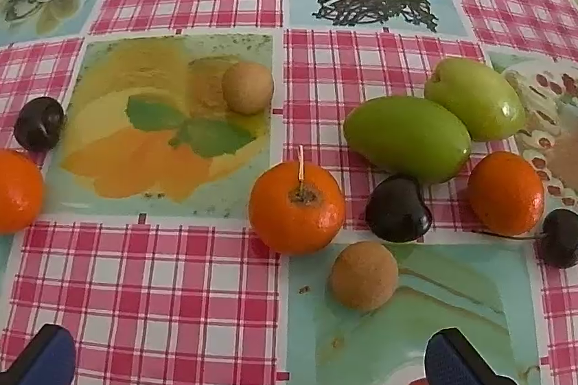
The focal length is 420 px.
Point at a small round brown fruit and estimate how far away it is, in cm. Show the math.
Location: (363, 280)
Opposite edges: (345, 306), (383, 246)
Span in pixels = √((383 − 345)² + (306 − 246)²) = 71 px
Physical span ≈ 2.7 cm
Distance from the camera = focal length × physical span ÷ span in pixels = 420 × 2.7 ÷ 71 = 16.0 cm
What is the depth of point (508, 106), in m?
0.165
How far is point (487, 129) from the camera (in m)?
0.169
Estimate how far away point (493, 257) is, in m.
0.166
